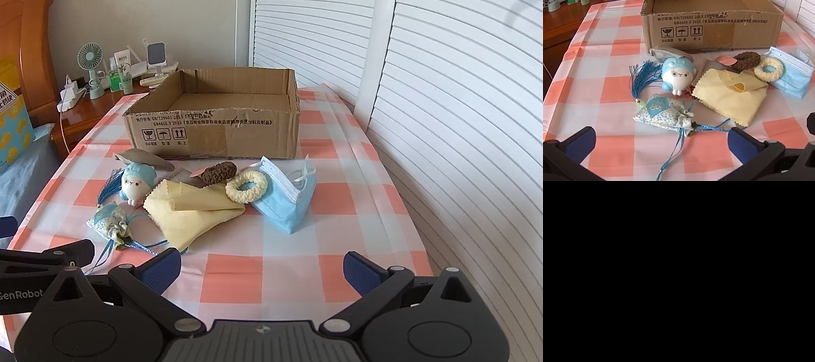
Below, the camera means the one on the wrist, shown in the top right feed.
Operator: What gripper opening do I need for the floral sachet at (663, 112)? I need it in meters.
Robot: 0.040 meters.
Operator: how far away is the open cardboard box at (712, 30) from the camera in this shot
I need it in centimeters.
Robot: 32.9 centimeters.
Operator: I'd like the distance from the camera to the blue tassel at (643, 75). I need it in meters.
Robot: 0.322 meters.
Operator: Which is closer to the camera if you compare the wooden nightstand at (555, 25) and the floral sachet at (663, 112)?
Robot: The floral sachet.
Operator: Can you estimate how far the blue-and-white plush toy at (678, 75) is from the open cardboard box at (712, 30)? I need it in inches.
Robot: 4.6 inches.
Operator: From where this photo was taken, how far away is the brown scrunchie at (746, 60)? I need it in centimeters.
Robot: 27.9 centimeters.
